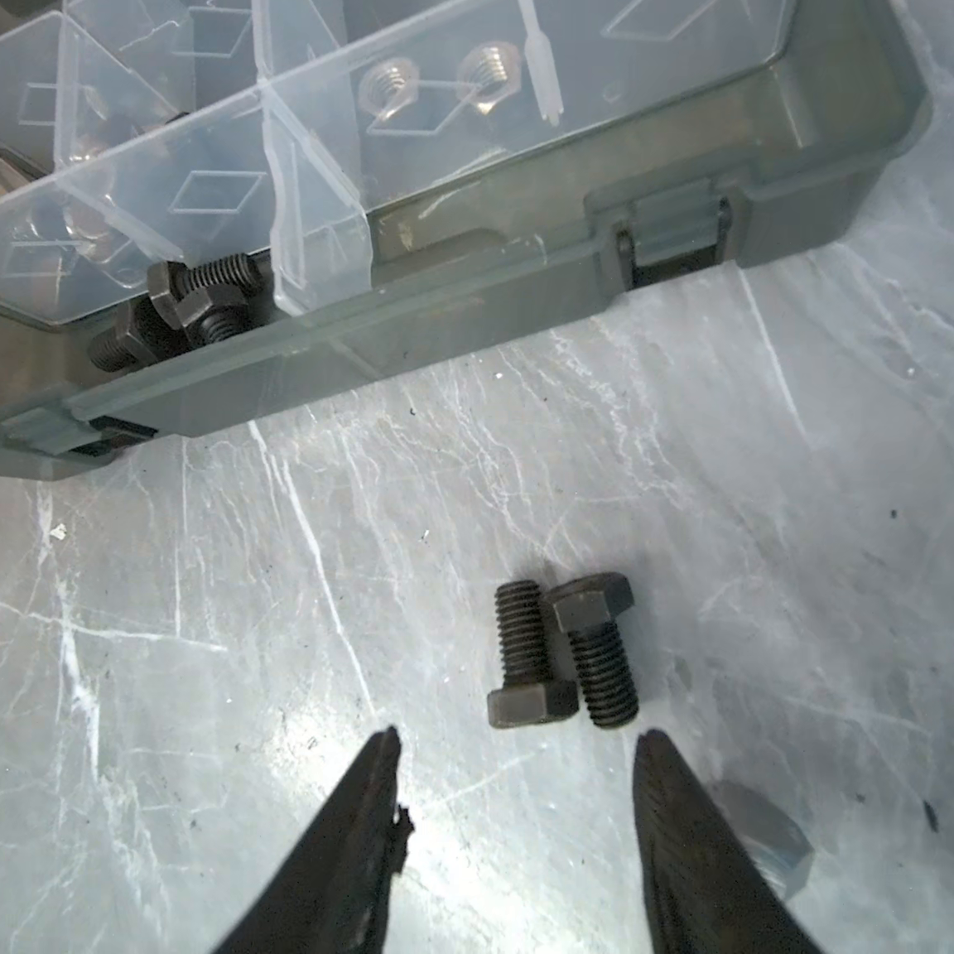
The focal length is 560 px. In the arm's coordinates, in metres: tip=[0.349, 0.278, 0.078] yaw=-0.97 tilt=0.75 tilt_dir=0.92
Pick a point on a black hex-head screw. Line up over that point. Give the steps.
Black hex-head screw: pixel (587, 604)
Where the gripper would land: (563, 705)
Gap right in the picture: about 0.007 m
Gap up in the picture: about 0.022 m
Picture right, in the arm's axes = (cos(yaw), sin(yaw)) = (cos(-0.97), sin(-0.97)) = (0.565, -0.825)
Picture up, in the arm's axes = (-sin(yaw), cos(yaw)) = (0.825, 0.565)
Move = gap right * picture right + gap up * picture up = 0.007 * (0.565, -0.825) + 0.022 * (0.825, 0.565) = (0.022, 0.007) m
New position = tip + move = (0.349, 0.278) + (0.022, 0.007) = (0.371, 0.285) m
Length of the move = sqrt(0.022^2 + 0.007^2) = 0.023 m
Lined up to begin with (within 0.02 m)? 0.023 >= 0.02, so no
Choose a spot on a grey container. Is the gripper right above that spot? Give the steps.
Grey container: pixel (736, 175)
Where the gripper would land: (563, 705)
Gap right in the picture: about 0.047 m
Gap up in the picture: about 0.108 m
Picture right, in the arm's axes = (cos(yaw), sin(yaw)) = (cos(-0.97), sin(-0.97)) = (0.565, -0.825)
Picture up, in the arm's axes = (-sin(yaw), cos(yaw)) = (0.825, 0.565)
Move = gap right * picture right + gap up * picture up = 0.047 * (0.565, -0.825) + 0.108 * (0.825, 0.565) = (0.116, 0.022) m
New position = tip + move = (0.349, 0.278) + (0.116, 0.022) = (0.465, 0.300) m
Length of the move = sqrt(0.116^2 + 0.022^2) = 0.118 m
Lined up (within 0.02 m)? 0.118 >= 0.02, so no
